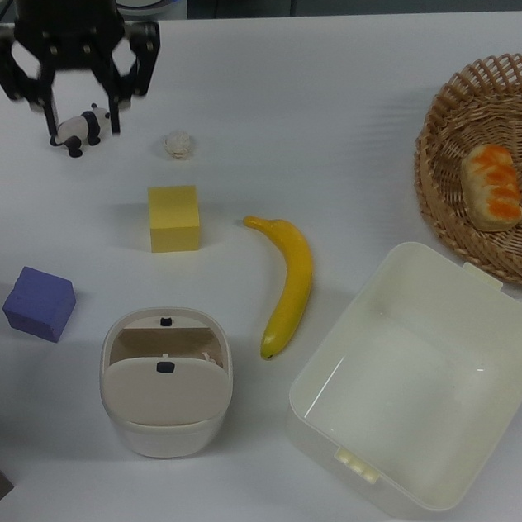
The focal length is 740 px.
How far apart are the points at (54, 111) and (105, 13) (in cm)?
13.2
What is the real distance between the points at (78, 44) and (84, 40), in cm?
0.8
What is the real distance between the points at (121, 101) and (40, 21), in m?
0.12
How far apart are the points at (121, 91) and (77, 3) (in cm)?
10.8
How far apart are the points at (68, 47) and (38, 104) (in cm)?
7.0
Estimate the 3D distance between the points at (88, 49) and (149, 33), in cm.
4.9
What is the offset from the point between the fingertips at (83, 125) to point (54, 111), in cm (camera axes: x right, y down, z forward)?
-2.4, -1.0, -1.1
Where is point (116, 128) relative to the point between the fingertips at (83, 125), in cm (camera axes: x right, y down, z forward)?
3.0, 0.4, -1.0
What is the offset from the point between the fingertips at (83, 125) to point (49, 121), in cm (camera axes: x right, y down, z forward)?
-2.6, 0.1, -2.1
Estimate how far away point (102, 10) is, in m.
0.53
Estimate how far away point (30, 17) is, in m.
0.53
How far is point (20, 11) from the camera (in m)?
0.53
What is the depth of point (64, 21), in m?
0.52
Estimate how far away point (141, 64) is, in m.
0.59
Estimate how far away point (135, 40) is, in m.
0.58
